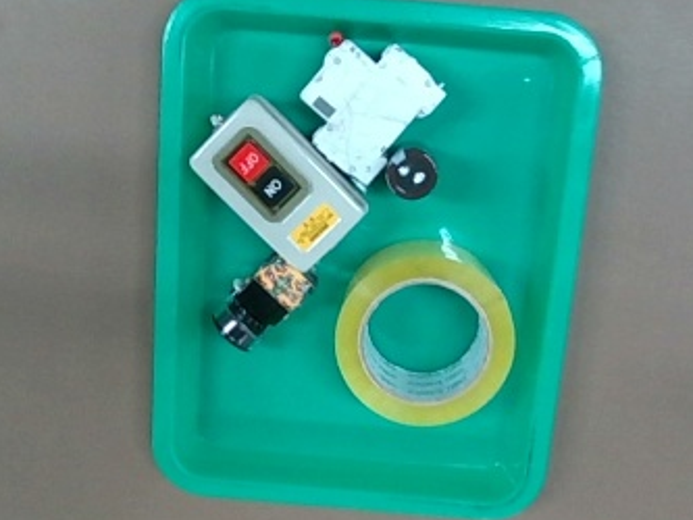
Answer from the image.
Estimate how far from the lens the spot at pixel (105, 485) is. Reply in plain English.
Answer:
The camera is 23.0 inches from the spot at pixel (105, 485).
i need the depth for the tape at (425, 340)
Reply in plain English.
Answer:
Depth: 21.6 inches.
Work out how far the green tray at (209, 435) is from the tape at (425, 340). Reply in plain English.
Answer:
Straight line: 6.6 inches.
Need depth of the green tray at (209, 435) from the camera. Reply in plain English.
Answer:
About 22.4 inches from the camera.
depth from camera for the spot at pixel (44, 142)
Reply in plain English.
Answer:
I'd say 20.7 inches.
Estimate the distance that separates the spot at pixel (358, 107) and the spot at pixel (44, 109). Reply in plain English.
Answer:
I get 8.1 inches.
What is the distance between the camera and the spot at pixel (465, 240)? Reply in plain English.
Answer:
Close to 20.9 inches.
